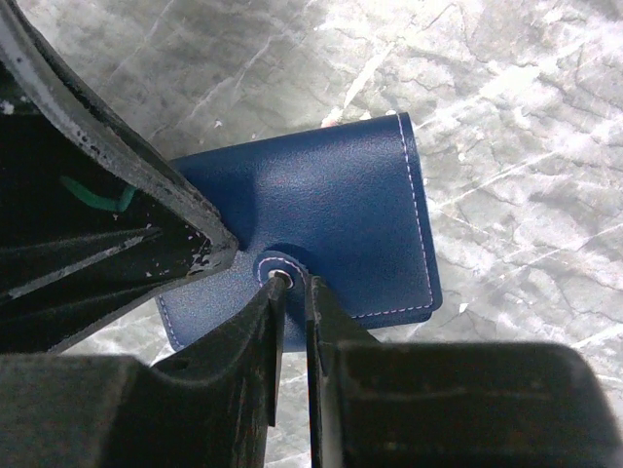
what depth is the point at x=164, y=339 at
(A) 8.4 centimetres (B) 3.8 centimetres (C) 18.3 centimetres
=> (C)
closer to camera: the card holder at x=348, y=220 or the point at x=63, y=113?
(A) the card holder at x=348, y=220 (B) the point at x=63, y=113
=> (B)
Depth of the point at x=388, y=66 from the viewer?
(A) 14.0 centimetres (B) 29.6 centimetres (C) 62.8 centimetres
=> (A)
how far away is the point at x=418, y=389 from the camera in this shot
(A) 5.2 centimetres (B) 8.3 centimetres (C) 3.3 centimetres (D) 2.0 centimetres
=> (C)
